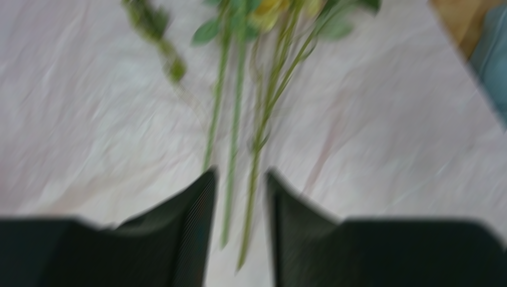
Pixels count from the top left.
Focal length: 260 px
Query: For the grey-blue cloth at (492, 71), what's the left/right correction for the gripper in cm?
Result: 23.0 centimeters to the right
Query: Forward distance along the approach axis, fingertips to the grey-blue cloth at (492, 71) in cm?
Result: 12.3 centimeters
